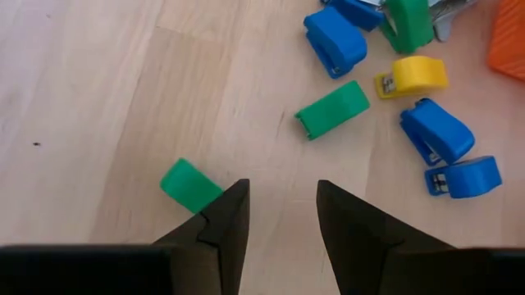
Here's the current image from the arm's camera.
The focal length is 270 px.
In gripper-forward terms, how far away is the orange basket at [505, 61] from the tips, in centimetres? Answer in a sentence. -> The approach depth from the fingertips to the orange basket at [505, 61] is about 8 centimetres.
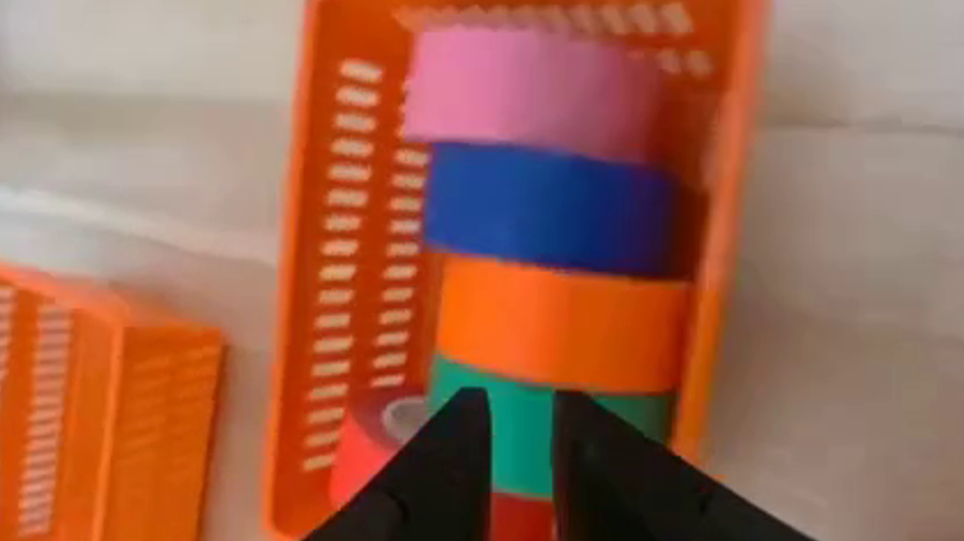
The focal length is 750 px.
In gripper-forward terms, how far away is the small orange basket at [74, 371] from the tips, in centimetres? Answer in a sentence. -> The approach depth from the fingertips to the small orange basket at [74, 371] is about 21 centimetres.
